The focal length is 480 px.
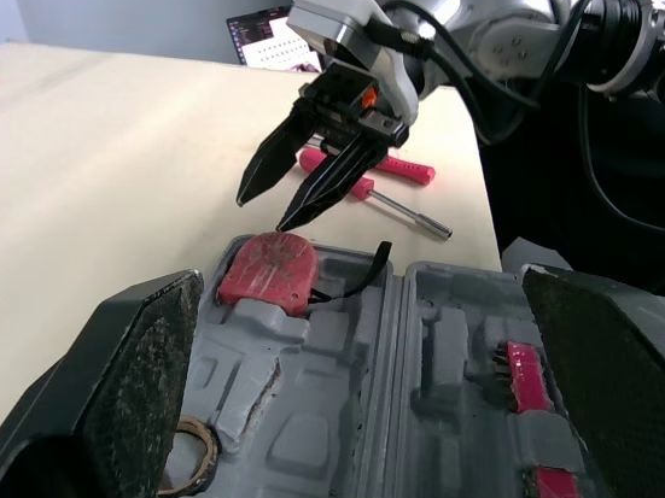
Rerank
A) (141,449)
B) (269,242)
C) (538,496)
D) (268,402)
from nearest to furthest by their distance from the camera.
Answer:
(141,449), (538,496), (268,402), (269,242)

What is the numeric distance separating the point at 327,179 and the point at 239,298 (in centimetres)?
9.4

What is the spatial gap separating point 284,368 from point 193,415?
2.18 inches

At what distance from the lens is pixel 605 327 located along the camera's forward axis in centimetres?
7.4

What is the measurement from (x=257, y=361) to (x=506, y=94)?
21.0cm

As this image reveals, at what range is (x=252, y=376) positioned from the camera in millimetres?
264

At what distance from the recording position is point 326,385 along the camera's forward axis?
261mm

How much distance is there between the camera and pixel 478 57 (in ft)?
0.935

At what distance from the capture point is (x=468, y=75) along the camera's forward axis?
0.269 m

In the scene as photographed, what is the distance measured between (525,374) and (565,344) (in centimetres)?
18.3

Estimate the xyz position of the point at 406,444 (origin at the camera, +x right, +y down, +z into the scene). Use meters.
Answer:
(0.037, 0.097, 0.237)

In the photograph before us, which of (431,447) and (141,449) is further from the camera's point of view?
(431,447)

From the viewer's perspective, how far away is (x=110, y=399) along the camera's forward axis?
61 mm

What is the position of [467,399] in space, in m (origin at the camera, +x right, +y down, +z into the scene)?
(0.073, 0.081, 0.256)

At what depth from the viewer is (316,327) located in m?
0.298

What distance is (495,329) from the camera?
0.294 meters

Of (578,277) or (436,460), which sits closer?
(578,277)

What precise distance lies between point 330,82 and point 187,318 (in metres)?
0.230

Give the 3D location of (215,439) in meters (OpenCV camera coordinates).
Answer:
(-0.056, 0.093, 0.230)

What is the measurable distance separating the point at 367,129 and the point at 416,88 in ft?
0.136

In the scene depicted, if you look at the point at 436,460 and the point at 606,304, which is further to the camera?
the point at 436,460

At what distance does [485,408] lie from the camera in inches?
9.83

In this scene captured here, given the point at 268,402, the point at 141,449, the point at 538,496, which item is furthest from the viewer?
the point at 268,402
